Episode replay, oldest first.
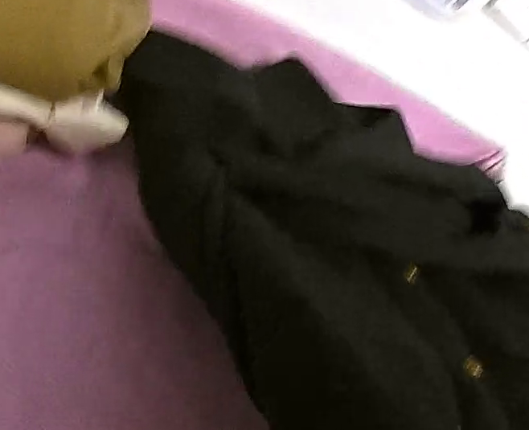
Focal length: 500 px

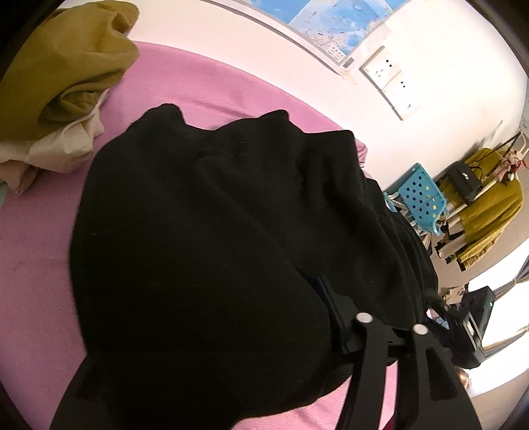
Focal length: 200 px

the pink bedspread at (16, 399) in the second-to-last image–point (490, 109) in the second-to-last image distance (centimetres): 65.2
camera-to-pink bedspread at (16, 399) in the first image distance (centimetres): 13.9
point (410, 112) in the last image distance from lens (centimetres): 39.6
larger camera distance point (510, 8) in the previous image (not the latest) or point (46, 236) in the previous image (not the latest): point (510, 8) in the previous image (not the latest)
